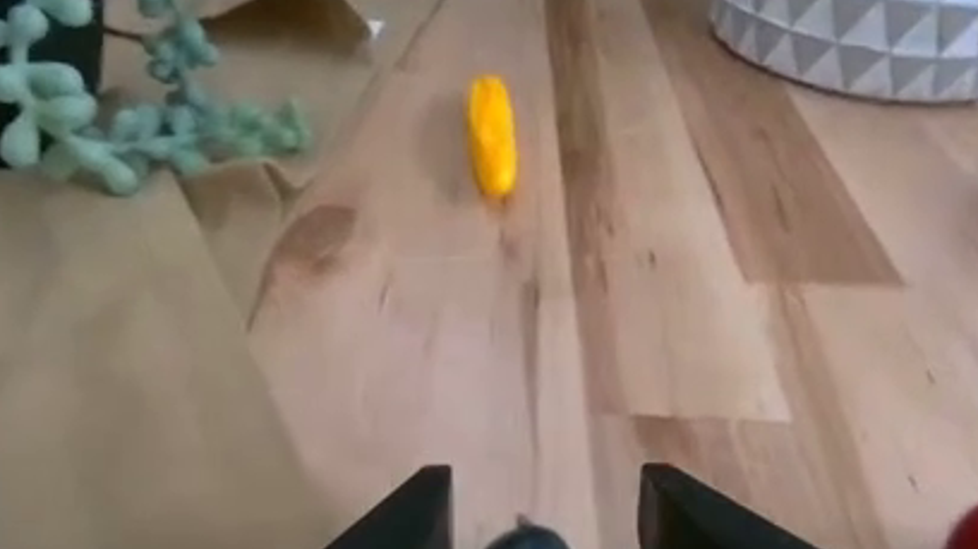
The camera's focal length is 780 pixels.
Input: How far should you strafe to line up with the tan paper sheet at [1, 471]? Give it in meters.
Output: Roughly 0.096 m to the left for the tan paper sheet at [1, 471].
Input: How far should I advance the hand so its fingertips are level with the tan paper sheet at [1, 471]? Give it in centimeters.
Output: About 2.6 cm, forward only.
